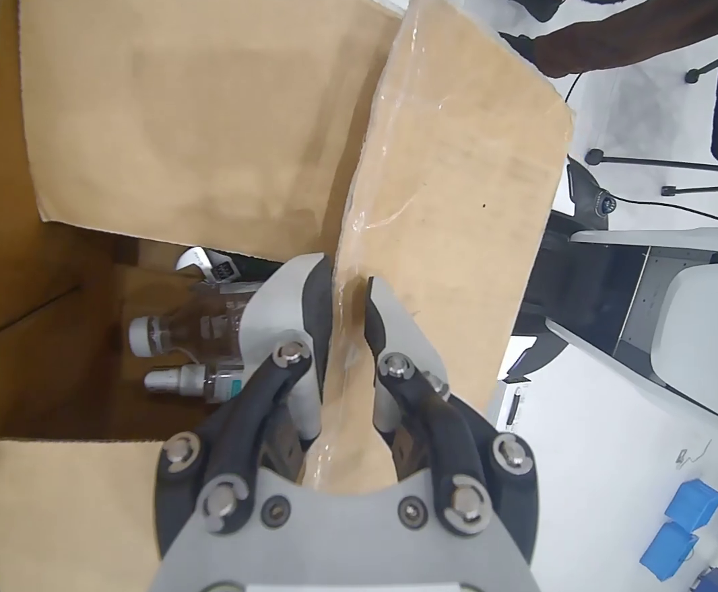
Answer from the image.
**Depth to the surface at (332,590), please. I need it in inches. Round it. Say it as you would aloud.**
Two inches.

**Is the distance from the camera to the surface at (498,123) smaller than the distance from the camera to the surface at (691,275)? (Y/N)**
Y.

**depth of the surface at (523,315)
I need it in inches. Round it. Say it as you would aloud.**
Twenty-nine inches.

